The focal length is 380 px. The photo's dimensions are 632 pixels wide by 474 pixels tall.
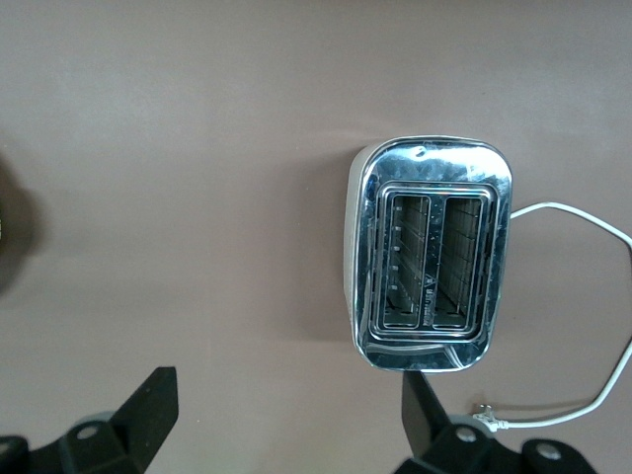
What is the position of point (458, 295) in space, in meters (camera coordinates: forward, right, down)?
(0.426, 0.156, 0.064)

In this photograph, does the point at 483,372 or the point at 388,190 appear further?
the point at 483,372

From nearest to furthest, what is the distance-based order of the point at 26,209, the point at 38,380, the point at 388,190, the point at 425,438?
the point at 425,438, the point at 388,190, the point at 26,209, the point at 38,380

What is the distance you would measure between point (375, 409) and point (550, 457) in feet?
1.887

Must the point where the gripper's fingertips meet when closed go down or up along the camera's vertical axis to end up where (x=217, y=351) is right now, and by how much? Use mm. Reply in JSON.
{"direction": "down", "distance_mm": 117}

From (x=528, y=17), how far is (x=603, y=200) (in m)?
0.280

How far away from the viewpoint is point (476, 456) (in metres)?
0.095

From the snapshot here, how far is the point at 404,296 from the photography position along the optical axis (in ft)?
1.402

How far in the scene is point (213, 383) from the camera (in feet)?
2.005

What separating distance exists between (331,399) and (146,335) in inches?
12.20

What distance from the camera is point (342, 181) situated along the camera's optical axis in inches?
21.48

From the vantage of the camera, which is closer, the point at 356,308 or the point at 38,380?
the point at 356,308

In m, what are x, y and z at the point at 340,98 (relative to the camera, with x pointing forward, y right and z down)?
(0.524, 0.030, -0.193)

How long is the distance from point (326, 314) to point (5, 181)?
50.6 cm

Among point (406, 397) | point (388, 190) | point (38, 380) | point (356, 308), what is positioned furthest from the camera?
point (38, 380)

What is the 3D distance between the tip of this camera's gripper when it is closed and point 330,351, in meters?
0.452

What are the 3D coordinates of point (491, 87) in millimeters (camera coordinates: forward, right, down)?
(521, 237, -208)

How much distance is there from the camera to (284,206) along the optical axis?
1.815 ft

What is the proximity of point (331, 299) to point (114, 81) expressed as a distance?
0.434 metres

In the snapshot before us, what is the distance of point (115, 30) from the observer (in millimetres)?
506

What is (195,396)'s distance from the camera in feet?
2.020

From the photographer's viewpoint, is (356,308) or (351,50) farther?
(351,50)

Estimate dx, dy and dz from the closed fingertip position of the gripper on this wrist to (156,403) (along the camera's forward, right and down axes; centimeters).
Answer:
(-3.3, -4.5, -0.3)

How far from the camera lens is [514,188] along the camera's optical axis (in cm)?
54.8

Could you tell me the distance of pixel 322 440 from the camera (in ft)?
2.076

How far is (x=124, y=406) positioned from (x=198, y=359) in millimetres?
522

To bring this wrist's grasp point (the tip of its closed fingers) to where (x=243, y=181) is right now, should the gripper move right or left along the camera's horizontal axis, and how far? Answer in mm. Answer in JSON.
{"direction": "left", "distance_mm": 96}
